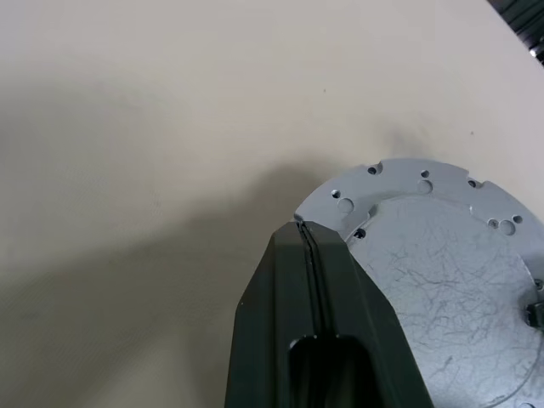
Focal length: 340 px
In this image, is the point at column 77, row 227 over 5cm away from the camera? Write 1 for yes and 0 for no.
1

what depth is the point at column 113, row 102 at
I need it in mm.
125mm, roughly.

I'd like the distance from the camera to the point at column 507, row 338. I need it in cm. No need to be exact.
The point at column 507, row 338 sits about 9cm away.

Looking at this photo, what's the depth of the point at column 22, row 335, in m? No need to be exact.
0.08m from the camera.

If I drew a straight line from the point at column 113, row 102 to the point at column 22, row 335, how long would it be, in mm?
Looks like 84mm.

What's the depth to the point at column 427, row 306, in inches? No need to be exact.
Maybe 4in.

